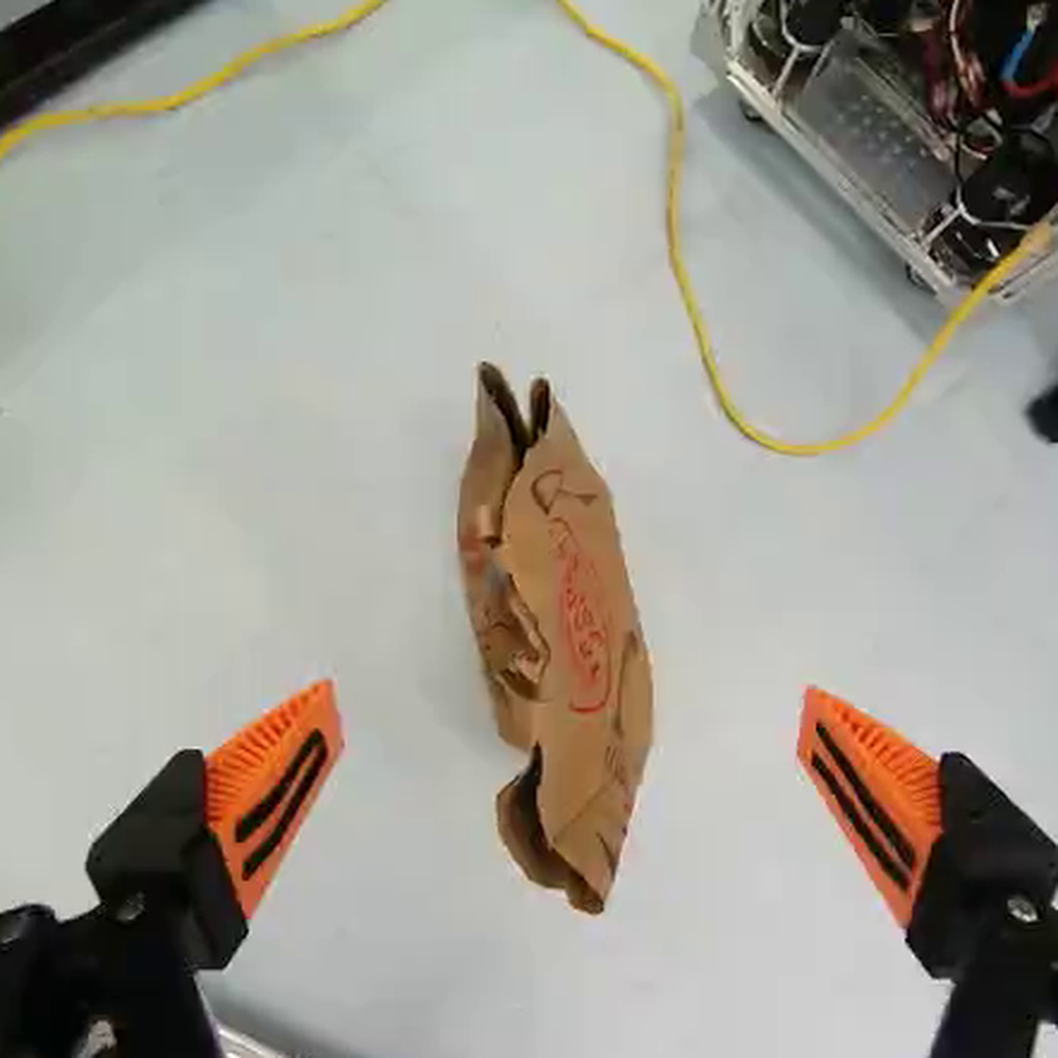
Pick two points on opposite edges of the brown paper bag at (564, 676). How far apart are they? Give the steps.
Physical size ≈ 32.9 cm
Edges: (527, 419), (598, 909)
Size in pixels = √((598 - 527)² + (909 - 419)²) = 495 px
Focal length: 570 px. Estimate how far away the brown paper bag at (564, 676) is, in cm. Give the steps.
Depth = focal length × physical size / size in pixels = 570 × 32.9 / 495 = 37.9 cm
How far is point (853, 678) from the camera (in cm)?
73.0
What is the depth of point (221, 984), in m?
0.65
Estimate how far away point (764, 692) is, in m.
0.72
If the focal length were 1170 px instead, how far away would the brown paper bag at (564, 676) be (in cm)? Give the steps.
Depth = focal length × physical size / size in pixels = 1170 × 32.9 / 495 = 77.8 cm
